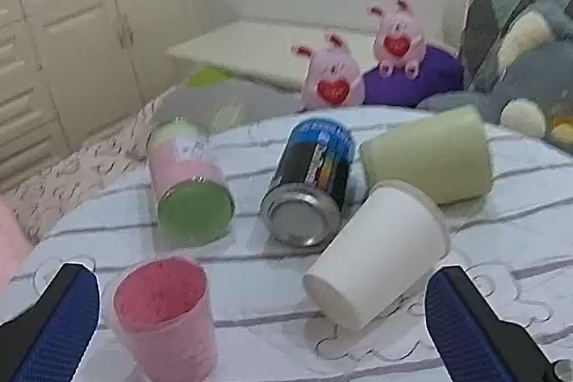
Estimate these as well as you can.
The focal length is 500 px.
If you cropped inward from the left edge of this photo, which would be cut off first, the pink speckled cup at (162, 298) or the white paper cup at (393, 243)?
The pink speckled cup
Which would survive longer if the image were gradually cropped from the right: the white paper cup at (393, 243) or the pink speckled cup at (162, 298)?
The pink speckled cup
